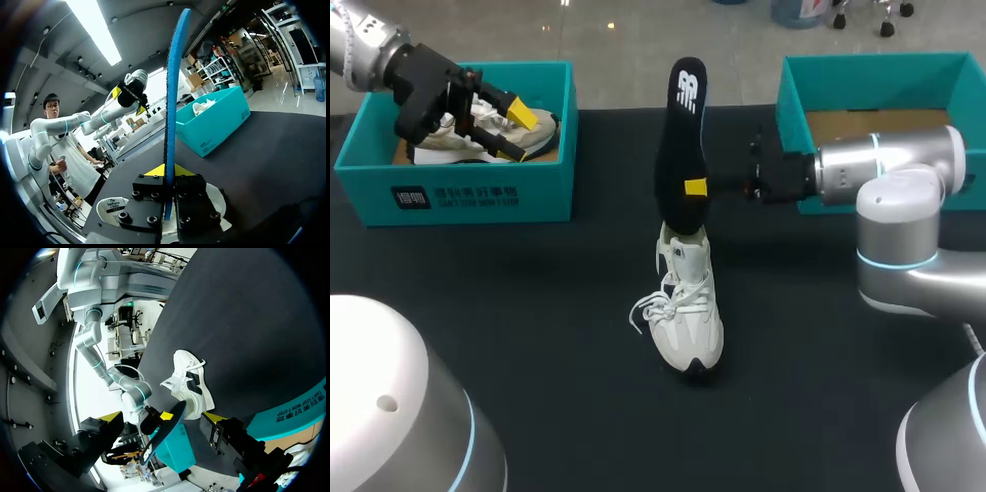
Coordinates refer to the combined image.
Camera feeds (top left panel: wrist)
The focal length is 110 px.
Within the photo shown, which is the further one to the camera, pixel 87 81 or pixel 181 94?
pixel 181 94

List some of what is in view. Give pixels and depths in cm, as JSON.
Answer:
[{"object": "shoe", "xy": [113, 207], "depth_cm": 11.1}, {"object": "insole", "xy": [173, 86], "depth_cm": 6.8}]

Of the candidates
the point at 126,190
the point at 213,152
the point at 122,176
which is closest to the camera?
the point at 213,152

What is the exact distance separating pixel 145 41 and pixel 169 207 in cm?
429.4

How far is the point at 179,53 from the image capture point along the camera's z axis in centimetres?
6.1

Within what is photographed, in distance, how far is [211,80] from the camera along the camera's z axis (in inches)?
141.37

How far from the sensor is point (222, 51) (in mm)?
2245

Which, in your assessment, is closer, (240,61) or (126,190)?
(126,190)

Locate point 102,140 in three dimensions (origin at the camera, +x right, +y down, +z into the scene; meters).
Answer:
(-1.351, 0.309, 1.824)

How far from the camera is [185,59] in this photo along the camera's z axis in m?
4.552

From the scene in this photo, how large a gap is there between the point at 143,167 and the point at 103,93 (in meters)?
4.759

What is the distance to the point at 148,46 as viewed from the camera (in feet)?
10.936

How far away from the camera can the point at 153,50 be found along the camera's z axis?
3841 mm

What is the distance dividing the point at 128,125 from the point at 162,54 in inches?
146.92

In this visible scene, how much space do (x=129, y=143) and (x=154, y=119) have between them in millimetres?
706

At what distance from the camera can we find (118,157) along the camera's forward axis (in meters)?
1.202

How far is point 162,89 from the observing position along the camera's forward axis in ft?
14.936

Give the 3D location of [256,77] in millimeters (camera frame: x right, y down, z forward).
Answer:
(3187, -1764, 2692)
